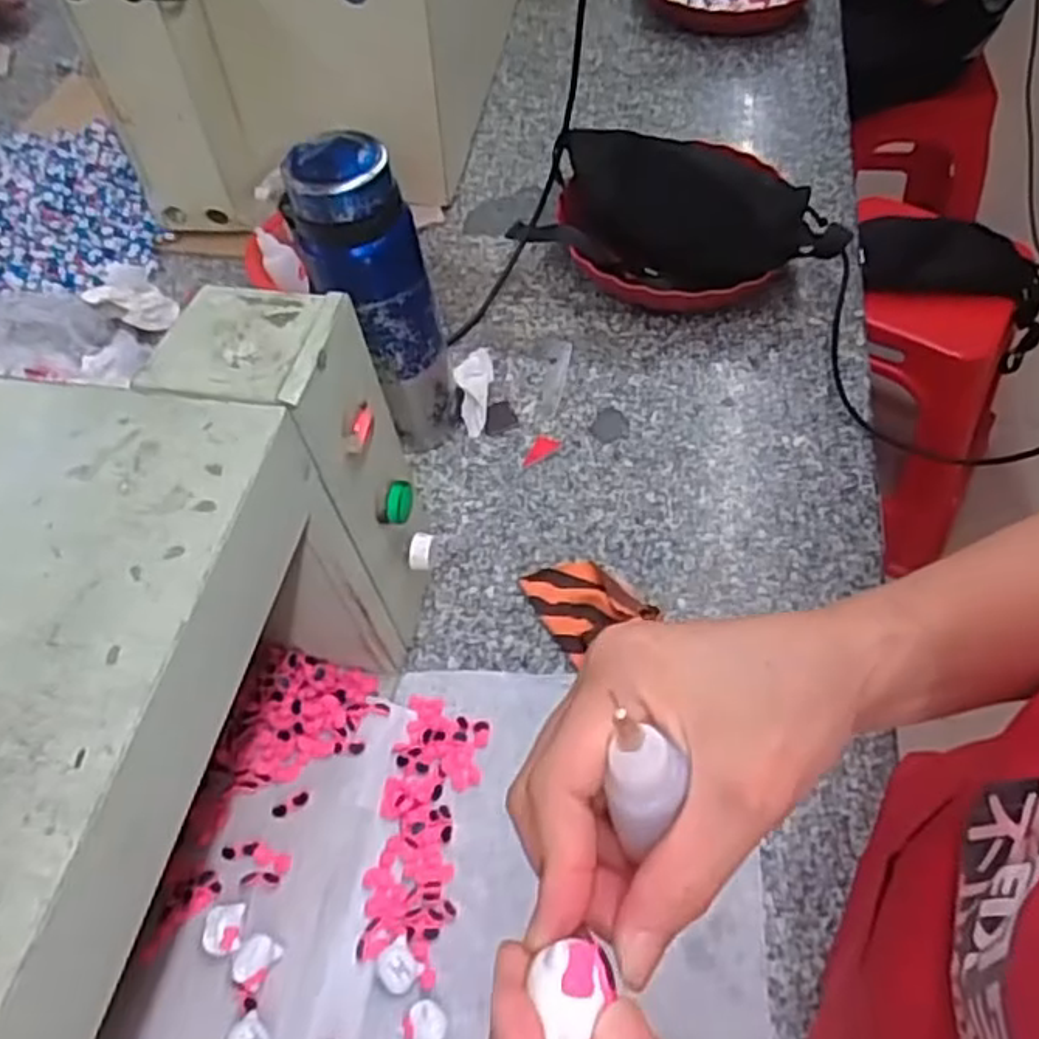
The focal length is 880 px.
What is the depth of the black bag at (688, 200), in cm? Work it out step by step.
Edges: (561, 189), (851, 235)
Physical size ≈ 29.2 cm
Size in pixels = √((851 − 561)² + (235 − 189)²) = 294 px
Distance from the camera = focal length × physical size / size in pixels = 880 × 29.2 / 294 = 87.4 cm
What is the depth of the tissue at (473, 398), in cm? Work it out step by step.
Edges: (468, 354), (482, 433)
Physical size ≈ 7.3 cm
Size in pixels = √((482 − 468)² + (433 − 354)²) = 80 px
Distance from the camera = focal length × physical size / size in pixels = 880 × 7.3 / 80 = 80.3 cm
